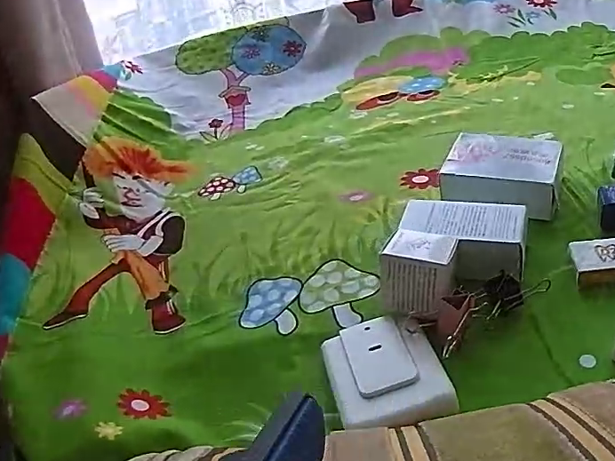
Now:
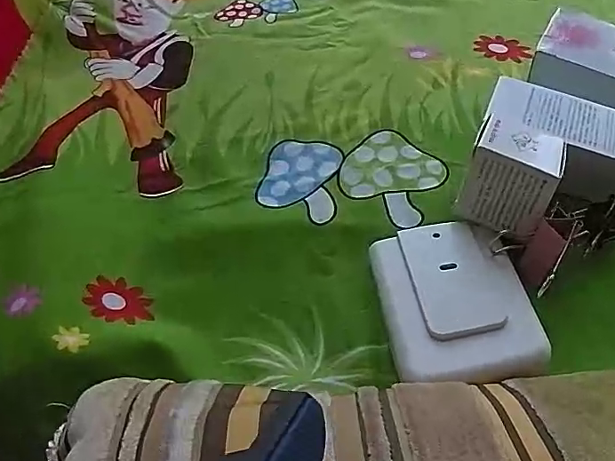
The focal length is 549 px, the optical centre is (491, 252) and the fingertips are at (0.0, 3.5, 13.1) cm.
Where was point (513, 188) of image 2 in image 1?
[415, 280]
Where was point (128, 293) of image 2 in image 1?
[151, 399]
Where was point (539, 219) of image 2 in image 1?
[439, 300]
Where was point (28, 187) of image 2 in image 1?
[69, 333]
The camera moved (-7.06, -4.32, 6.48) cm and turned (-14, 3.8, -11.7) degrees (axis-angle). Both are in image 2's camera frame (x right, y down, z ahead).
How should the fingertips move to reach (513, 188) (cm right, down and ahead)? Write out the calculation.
Match in image 1: (415, 280)
Lens distortion: small
Corrected for the turn = (415, 280) rotated by (14, -3.8, 11.7) degrees = (385, 124)
Disparity in x = 385 - 513 = -128 px
Pixels from centre = 385 - 491 = -106 px
Depth = (focal length * move right - pixels from centre * move ahead) / disparity = (549 * (-7.06) - (-106) * 6.48) / (-128) = (-3875.94 - (-686.88)) / (-128) = -3189.06 / (-128) = 24.9 cm
Right of the camera = (x - centre x) * depth / focal length = (513 - 491) * 24.9 / 549 = 1.0 cm
Down from the camera = (y - centre y) * depth / focal length = (188 - 252) * 24.9 / 549 = -2.9 cm
From the fingertips = (right, down, depth) - fingertips = (1.0, -2.9, 24.9) - (0.0, 3.5, 13.1) = (1.0, -6.4, 11.8) cm
Between the fingers? no
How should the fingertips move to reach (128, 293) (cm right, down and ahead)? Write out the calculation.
Match in image 1: (151, 399)
Lens distortion: too large to triangulate
Depth by eye: about 21.6 cm
Right of the camera: about -17.0 cm
Down from the camera: about 1.9 cm
From the fingertips = (right, down, depth) - fingertips = (-17.0, 1.9, 21.6) - (0.0, 3.5, 13.1) = (-17.0, -1.6, 8.5) cm
Between the fingers? no
